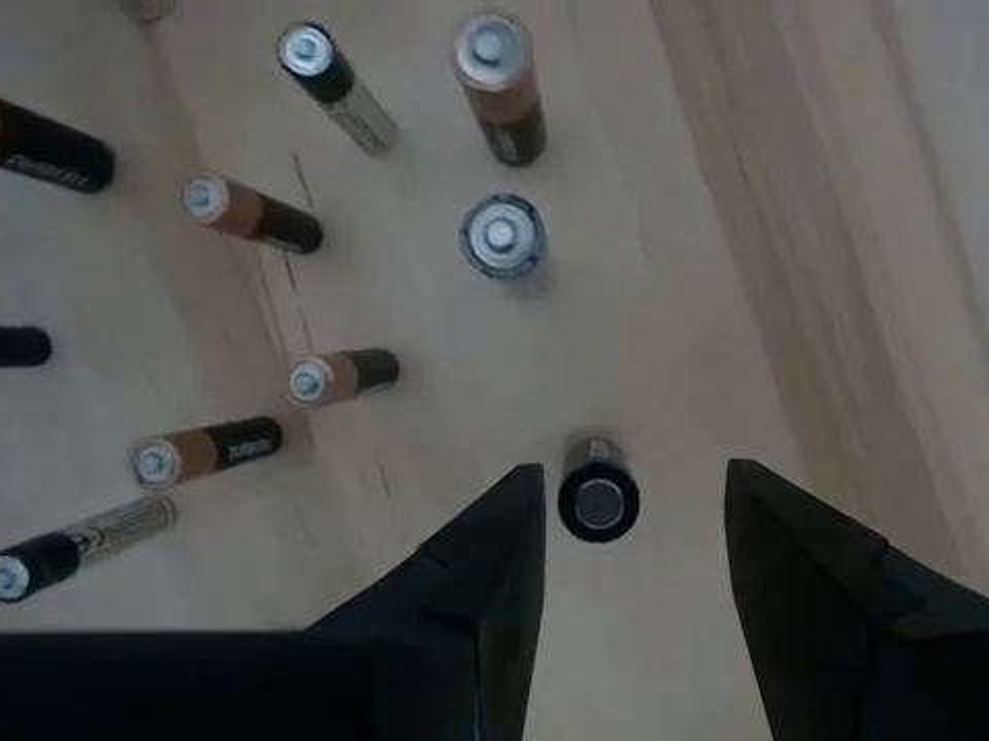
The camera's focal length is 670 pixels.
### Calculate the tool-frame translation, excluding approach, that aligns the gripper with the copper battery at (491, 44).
21 mm left, 68 mm up

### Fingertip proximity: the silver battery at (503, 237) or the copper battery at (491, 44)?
silver battery

